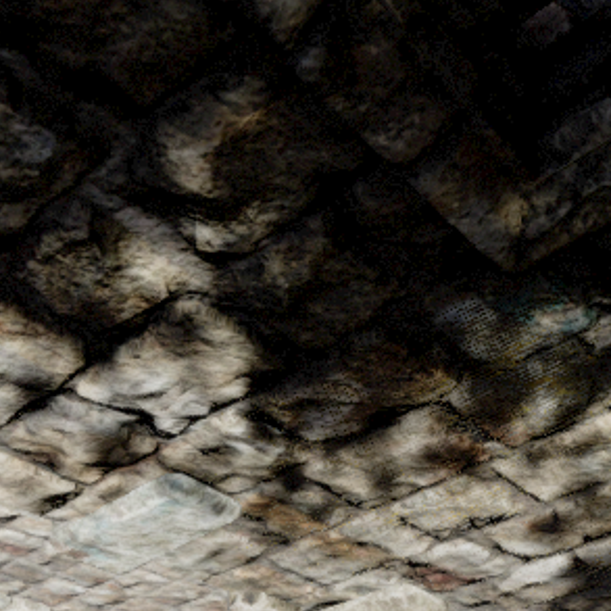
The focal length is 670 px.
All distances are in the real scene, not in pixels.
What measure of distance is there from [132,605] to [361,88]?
6.52 m

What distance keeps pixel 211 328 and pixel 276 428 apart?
20.3 inches

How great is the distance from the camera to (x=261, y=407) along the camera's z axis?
2061 millimetres

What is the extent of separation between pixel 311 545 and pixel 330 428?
82 cm

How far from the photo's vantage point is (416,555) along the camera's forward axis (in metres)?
2.90

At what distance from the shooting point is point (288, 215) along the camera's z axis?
1.51 meters

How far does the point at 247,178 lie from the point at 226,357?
0.62 meters

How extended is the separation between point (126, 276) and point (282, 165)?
497mm

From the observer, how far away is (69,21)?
3.65 feet

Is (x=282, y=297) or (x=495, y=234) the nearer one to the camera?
(x=495, y=234)

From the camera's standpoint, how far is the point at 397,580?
308 cm

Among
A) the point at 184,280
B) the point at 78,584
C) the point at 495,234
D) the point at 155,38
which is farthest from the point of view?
the point at 78,584

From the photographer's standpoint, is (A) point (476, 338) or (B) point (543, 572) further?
(B) point (543, 572)

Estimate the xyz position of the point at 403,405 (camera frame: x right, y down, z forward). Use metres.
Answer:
(0.28, 0.28, 2.11)

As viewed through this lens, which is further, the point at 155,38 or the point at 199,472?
the point at 199,472

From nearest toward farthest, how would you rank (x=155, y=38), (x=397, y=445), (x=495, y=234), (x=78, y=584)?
(x=155, y=38) < (x=495, y=234) < (x=397, y=445) < (x=78, y=584)

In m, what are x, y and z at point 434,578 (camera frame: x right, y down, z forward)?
(0.52, 1.12, 3.08)

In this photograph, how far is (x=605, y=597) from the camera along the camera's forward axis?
10.9ft

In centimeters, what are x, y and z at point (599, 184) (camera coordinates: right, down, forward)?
(61, -27, 147)

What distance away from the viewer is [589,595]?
330 cm

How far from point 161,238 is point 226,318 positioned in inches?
12.5

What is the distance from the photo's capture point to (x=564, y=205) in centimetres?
151

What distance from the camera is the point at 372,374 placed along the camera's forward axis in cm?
198
